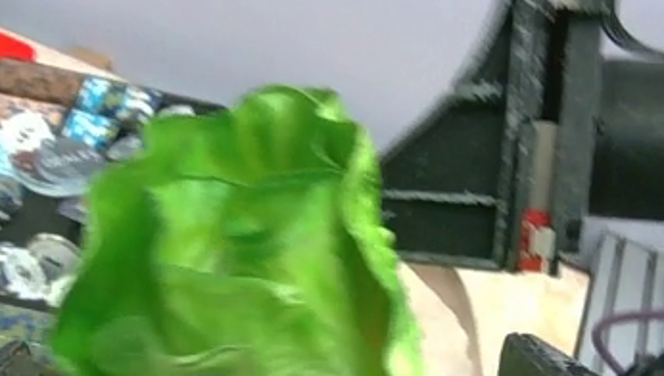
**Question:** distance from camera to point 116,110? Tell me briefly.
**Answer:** The camera is 651 mm from point 116,110.

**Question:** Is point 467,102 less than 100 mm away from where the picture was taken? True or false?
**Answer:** False.

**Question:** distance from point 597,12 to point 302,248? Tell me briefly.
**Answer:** About 130 mm apart.

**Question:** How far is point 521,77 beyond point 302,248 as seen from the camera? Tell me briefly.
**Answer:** Around 69 mm, I think.

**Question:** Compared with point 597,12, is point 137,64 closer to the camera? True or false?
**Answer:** False.

